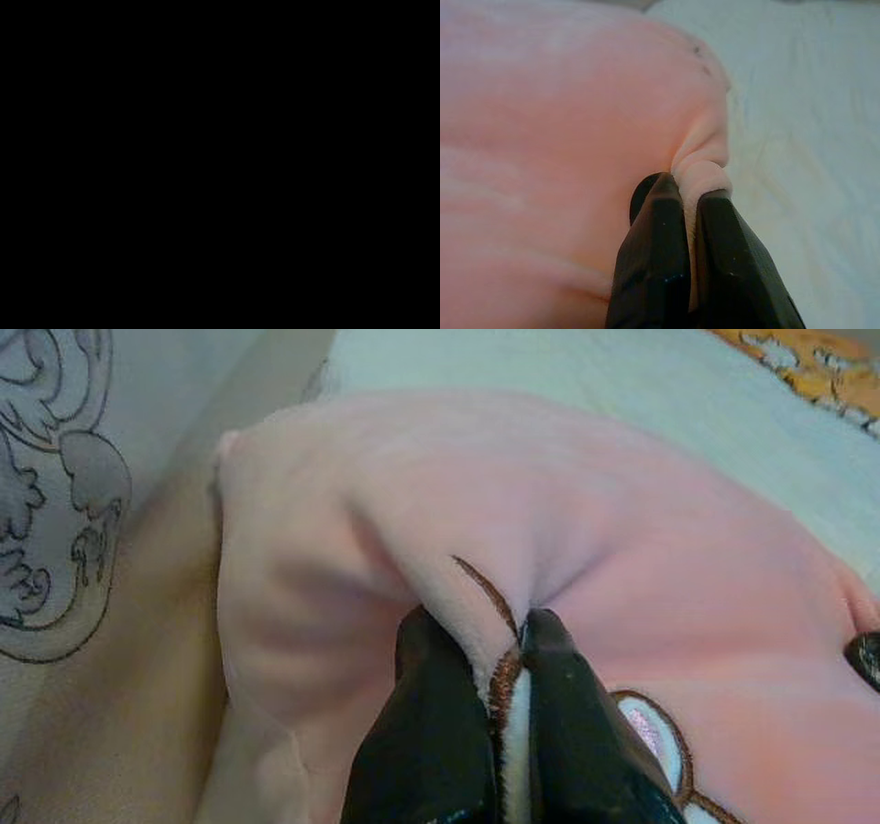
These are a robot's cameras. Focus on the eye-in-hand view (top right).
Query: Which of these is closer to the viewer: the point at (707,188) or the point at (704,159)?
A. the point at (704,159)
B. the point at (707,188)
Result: B. the point at (707,188)
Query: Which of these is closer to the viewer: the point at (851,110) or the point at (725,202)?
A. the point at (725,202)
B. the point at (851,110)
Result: A. the point at (725,202)
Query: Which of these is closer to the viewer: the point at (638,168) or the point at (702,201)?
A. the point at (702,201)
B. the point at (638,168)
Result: A. the point at (702,201)
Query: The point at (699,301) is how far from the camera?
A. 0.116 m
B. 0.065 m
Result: B. 0.065 m
